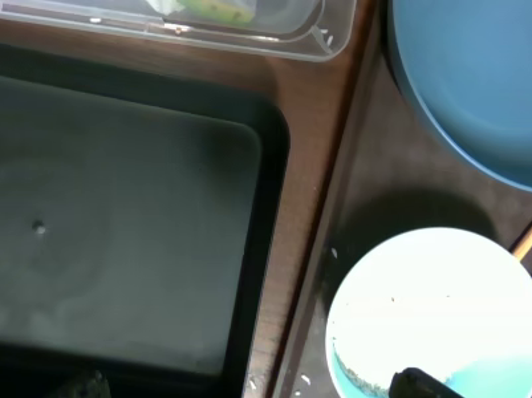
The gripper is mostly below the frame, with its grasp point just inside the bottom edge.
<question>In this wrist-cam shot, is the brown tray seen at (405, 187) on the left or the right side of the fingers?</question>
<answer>right</answer>
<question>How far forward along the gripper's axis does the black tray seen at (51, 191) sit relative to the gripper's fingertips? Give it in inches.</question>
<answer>7</answer>
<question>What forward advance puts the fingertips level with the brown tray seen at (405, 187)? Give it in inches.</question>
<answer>8</answer>
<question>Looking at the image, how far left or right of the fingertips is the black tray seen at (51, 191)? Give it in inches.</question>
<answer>5 to the left</answer>
